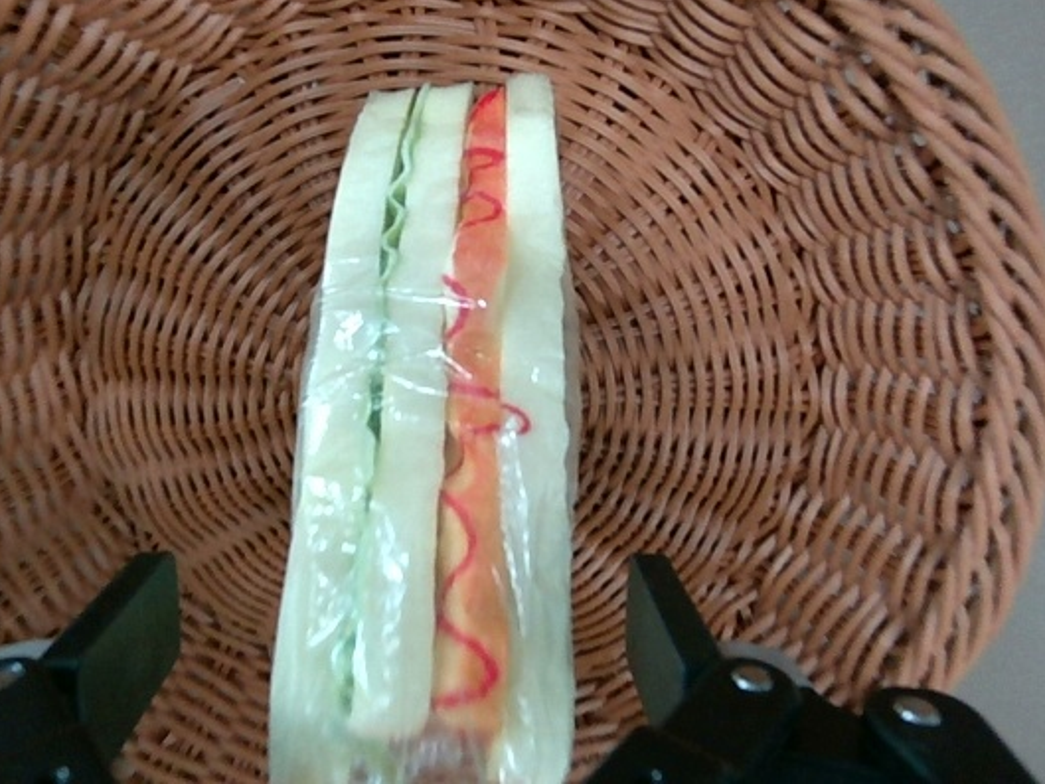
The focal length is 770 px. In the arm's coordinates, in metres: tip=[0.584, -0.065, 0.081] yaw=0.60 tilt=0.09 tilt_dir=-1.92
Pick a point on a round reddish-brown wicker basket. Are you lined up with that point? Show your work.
Round reddish-brown wicker basket: pixel (816, 232)
Going straight down, the gripper lands at: (408, 565)
Offset right in the picture: about 0.101 m
Offset up in the picture: about 0.065 m
Picture right, in the arm's axes = (cos(yaw), sin(yaw)) = (cos(0.60), sin(0.60)) = (0.825, 0.565)
Picture up, in the arm's axes = (-sin(yaw), cos(yaw)) = (-0.565, 0.825)
Move = offset right * picture right + offset up * picture up = 0.101 * (0.825, 0.565) + 0.065 * (-0.565, 0.825) = (0.047, 0.111) m
Goal = tip + move = (0.584, -0.065) + (0.047, 0.111) = (0.631, 0.046) m
Distance to move = sqrt(0.047^2 + 0.111^2) = 0.121 m
Lined up (within 0.02 m)? 0.121 >= 0.02, so no
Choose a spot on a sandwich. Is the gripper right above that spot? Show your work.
Sandwich: pixel (431, 429)
Going straight down, the gripper lands at: (408, 565)
Offset right in the picture: about 0.007 m
Offset up in the picture: about 0.039 m
Picture right, in the arm's axes = (cos(yaw), sin(yaw)) = (cos(0.60), sin(0.60)) = (0.825, 0.565)
Picture up, in the arm's axes = (-sin(yaw), cos(yaw)) = (-0.565, 0.825)
Move = offset right * picture right + offset up * picture up = 0.007 * (0.825, 0.565) + 0.039 * (-0.565, 0.825) = (-0.016, 0.036) m
Goal = tip + move = (0.584, -0.065) + (-0.016, 0.036) = (0.568, -0.029) m
Distance to move = sqrt((-0.016)^2 + 0.036^2) = 0.039 m
Lined up (within 0.02 m)? 0.039 >= 0.02, so no
